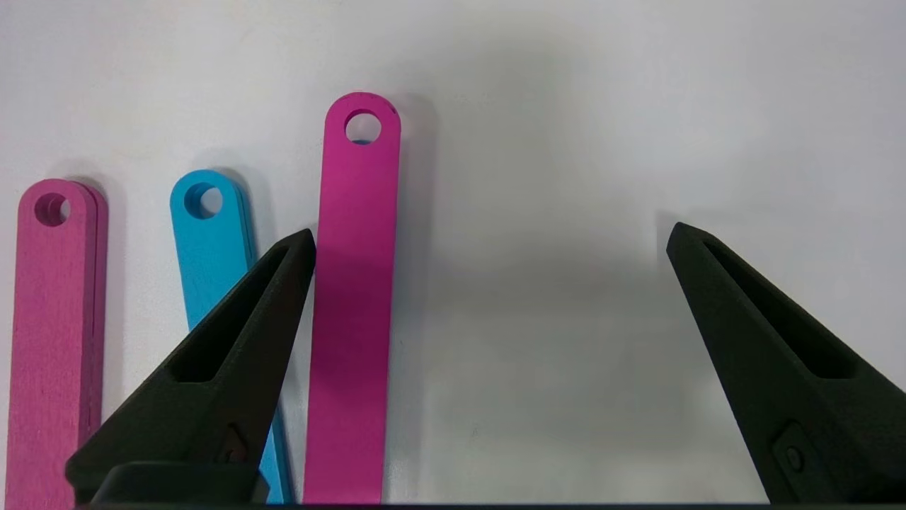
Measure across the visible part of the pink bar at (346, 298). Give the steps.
Physical size ≈ 1.9 cm
Edge pixels: (314, 296), (391, 301)
Size in pixels = √((391 − 314)² + (301 − 296)²) = 77 px
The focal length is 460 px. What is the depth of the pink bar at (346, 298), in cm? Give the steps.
Depth = focal length × physical size / size in pixels = 460 × 1.9 / 77 = 11.4 cm
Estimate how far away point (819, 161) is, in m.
0.138
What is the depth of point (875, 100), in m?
0.139
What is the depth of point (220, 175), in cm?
12.5
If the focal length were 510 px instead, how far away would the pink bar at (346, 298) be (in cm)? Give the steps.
Depth = focal length × physical size / size in pixels = 510 × 1.9 / 77 = 12.6 cm
